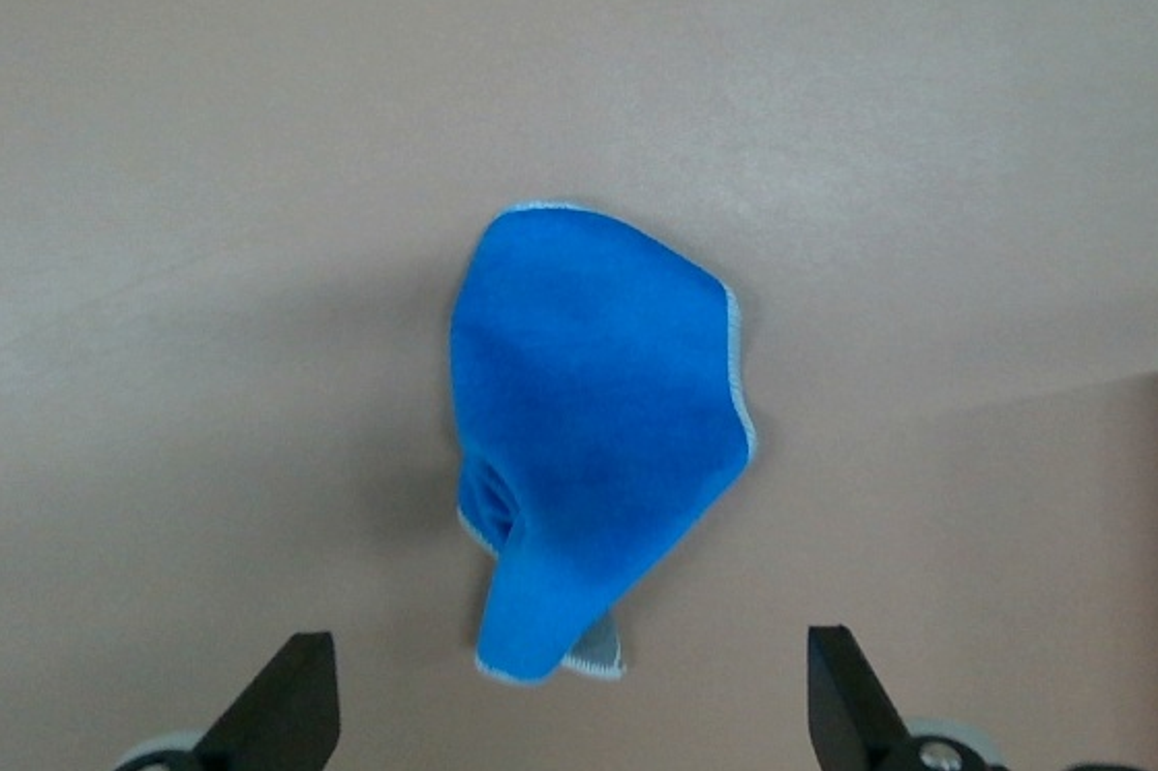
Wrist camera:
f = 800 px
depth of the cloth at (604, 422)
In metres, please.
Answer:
Its depth is about 0.378 metres.
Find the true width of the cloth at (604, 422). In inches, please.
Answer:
Roughly 5.4 inches.
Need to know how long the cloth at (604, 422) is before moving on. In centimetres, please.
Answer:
Best guess, 23.3 centimetres.
